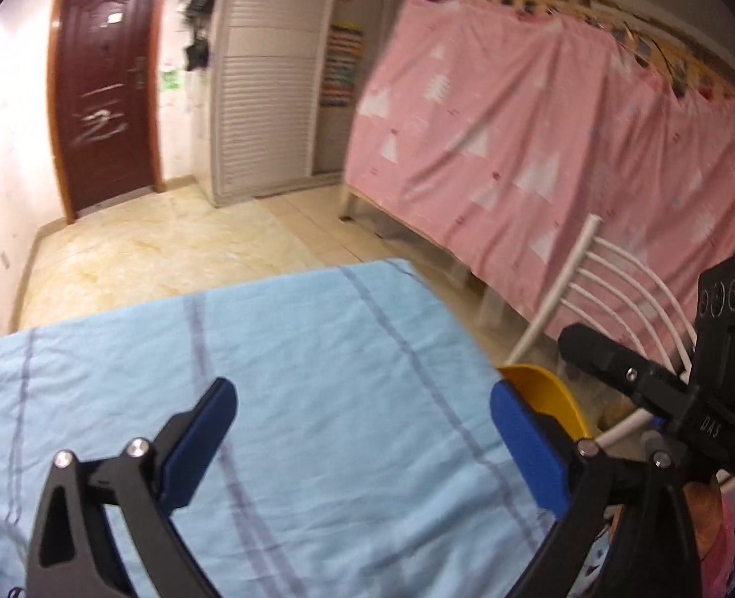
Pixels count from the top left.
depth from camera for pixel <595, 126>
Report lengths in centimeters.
Depth: 83 cm.

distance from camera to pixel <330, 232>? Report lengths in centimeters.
Looks like 186 cm.

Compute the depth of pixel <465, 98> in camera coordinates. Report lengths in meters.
1.18 m or so.

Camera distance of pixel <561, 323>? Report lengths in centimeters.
Around 111 cm.

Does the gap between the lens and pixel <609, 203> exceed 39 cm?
Yep

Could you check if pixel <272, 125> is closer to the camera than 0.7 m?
Nope

